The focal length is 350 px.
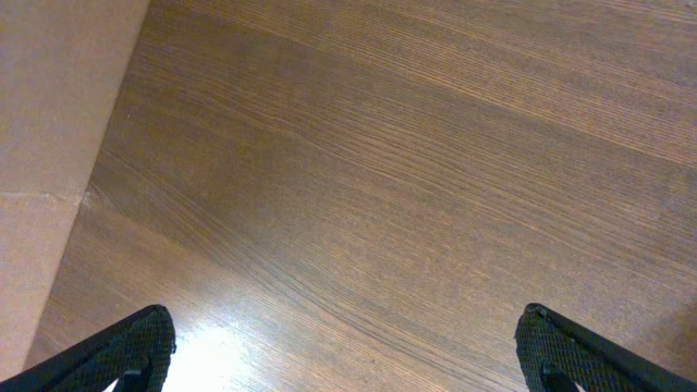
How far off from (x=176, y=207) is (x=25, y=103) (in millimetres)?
191

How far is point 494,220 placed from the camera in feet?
1.141

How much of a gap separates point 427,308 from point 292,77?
295mm

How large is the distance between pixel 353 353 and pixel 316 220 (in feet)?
0.487

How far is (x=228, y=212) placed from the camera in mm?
423

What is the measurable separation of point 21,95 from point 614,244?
0.622m

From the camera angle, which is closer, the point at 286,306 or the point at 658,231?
the point at 658,231

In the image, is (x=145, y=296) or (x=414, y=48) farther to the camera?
(x=145, y=296)

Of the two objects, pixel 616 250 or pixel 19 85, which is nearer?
pixel 616 250

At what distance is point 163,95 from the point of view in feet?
1.490

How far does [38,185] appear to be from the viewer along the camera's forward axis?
43.2 cm

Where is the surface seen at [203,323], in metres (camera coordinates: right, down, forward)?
(-0.179, 0.154, 0.427)

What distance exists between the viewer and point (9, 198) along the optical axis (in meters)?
0.410

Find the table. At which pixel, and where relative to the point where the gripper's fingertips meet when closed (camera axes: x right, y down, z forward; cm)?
(229,348), offset (-14.2, 14.7, 32.2)

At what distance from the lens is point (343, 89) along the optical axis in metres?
0.393

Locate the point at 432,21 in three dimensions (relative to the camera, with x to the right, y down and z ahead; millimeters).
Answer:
(87, -185, 371)

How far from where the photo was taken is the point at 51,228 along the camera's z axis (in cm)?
46.5

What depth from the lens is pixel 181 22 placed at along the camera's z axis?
452 millimetres
